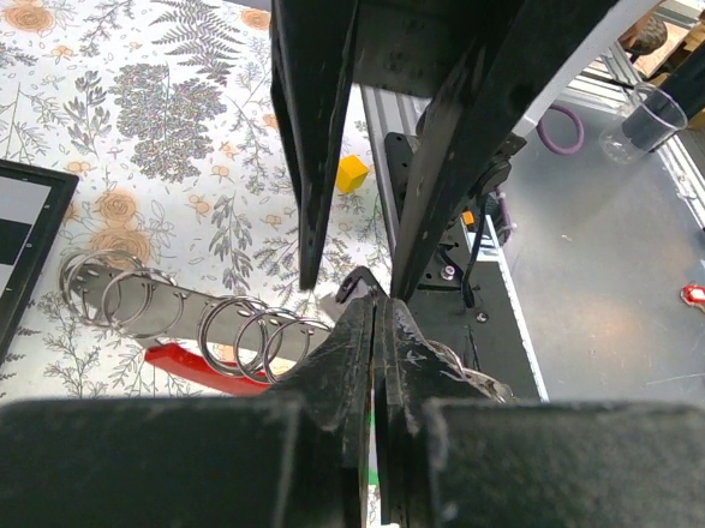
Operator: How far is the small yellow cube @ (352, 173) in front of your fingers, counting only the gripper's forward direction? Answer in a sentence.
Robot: That'd be 30.3 cm.
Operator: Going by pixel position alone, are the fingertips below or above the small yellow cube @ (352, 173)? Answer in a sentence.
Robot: The fingertips appear below the small yellow cube @ (352, 173) in the photo.
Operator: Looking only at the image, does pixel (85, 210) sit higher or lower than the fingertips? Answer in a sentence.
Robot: Pixel (85, 210) is higher in the image.
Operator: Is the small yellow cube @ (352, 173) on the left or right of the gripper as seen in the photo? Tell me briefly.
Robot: Should be left.
